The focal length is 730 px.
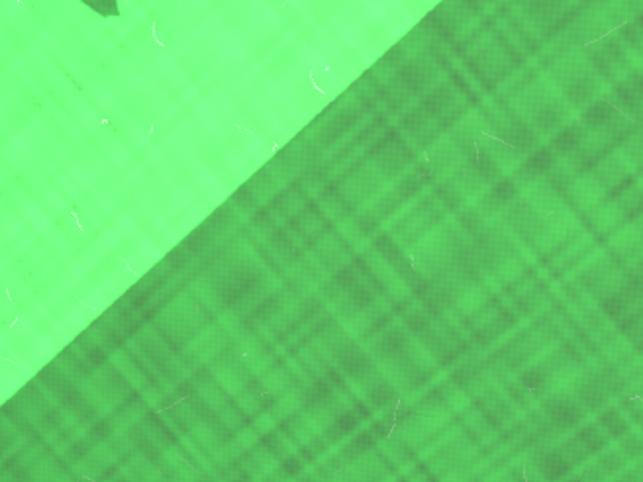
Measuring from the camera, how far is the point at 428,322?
0.726ft

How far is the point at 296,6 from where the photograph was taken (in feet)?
0.73

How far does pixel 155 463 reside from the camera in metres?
0.25

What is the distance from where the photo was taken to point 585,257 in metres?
0.21

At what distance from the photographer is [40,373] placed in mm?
260
